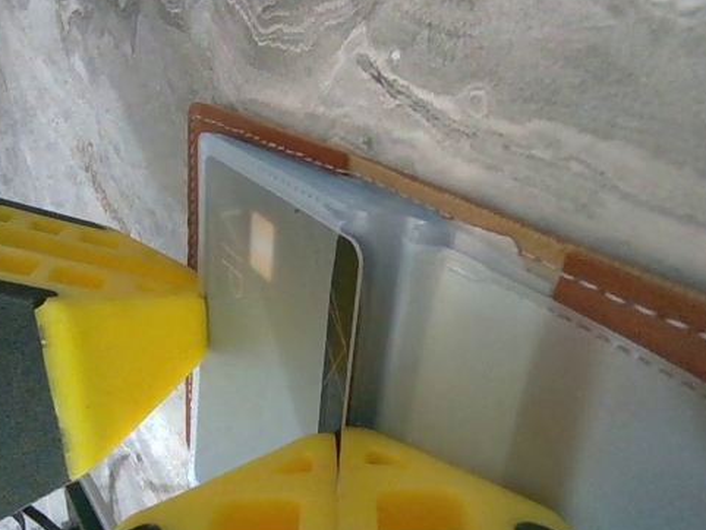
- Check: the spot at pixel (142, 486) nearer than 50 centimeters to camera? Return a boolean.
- true
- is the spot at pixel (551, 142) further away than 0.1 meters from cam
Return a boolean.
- false
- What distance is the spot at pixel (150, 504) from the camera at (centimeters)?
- approximately 26.0 centimeters
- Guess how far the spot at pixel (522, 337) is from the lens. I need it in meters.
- approximately 0.073 meters
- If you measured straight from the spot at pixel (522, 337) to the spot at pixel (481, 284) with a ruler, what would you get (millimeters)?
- approximately 9 millimeters
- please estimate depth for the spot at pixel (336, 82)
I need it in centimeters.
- approximately 9.8 centimeters
